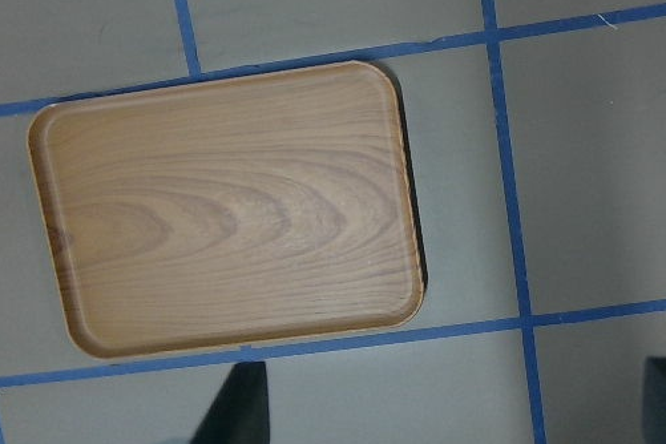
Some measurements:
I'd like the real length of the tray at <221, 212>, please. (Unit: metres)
Around 0.313 metres.
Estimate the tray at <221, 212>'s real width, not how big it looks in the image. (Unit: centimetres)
Around 22.3 centimetres.
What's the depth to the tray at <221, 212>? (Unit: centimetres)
Around 52.0 centimetres.
